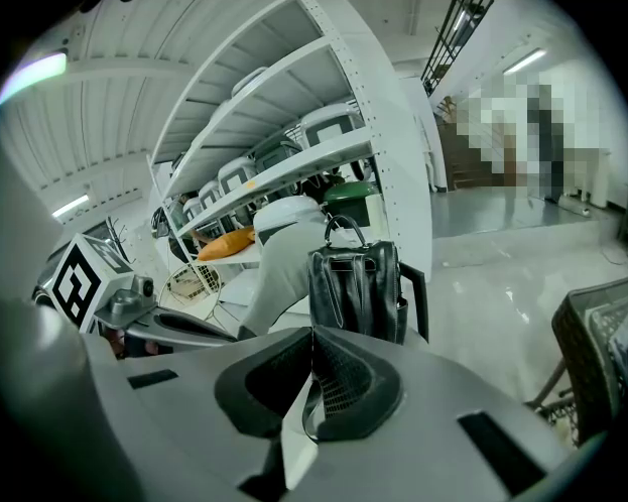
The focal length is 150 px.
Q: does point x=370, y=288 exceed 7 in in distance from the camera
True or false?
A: True
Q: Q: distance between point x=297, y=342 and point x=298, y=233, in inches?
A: 19.9
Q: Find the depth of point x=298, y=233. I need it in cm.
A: 57.5
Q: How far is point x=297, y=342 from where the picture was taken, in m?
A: 0.087
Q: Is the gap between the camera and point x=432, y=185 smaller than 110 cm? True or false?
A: False
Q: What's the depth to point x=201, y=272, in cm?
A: 155.8
